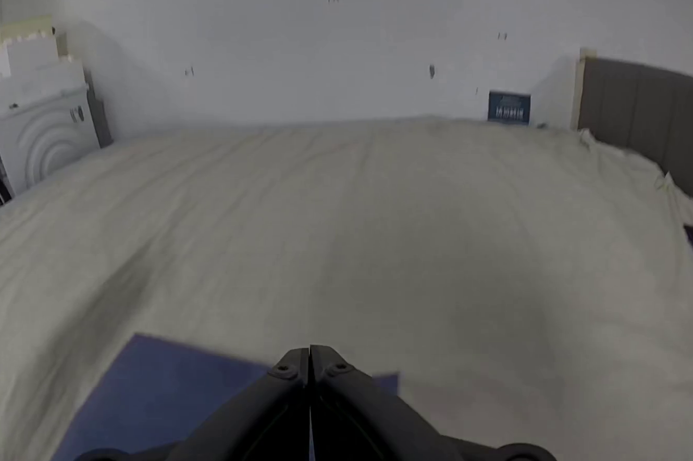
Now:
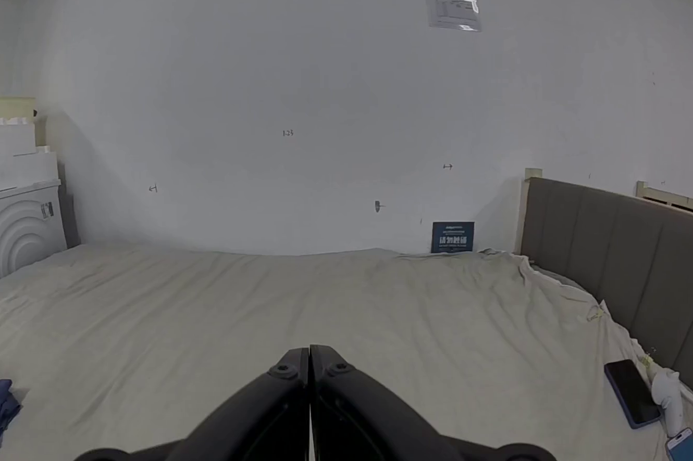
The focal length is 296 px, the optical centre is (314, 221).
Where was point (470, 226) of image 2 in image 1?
[527, 99]
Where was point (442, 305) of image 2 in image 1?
[513, 154]
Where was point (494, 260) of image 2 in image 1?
[553, 132]
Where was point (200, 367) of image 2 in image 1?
[262, 200]
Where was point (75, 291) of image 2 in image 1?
[113, 171]
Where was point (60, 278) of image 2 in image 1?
[95, 167]
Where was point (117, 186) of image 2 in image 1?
[149, 77]
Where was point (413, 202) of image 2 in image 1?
[469, 69]
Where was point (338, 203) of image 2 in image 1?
[390, 67]
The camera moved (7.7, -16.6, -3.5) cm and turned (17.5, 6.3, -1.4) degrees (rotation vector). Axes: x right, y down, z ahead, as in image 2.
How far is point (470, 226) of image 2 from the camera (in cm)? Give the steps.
Match in image 1: (527, 99)
Lens distortion: too large to triangulate
Depth by eye ≈ 108.4 cm
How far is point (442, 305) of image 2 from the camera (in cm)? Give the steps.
Match in image 1: (513, 154)
Lens distortion: too large to triangulate
Depth by eye ≈ 67.4 cm
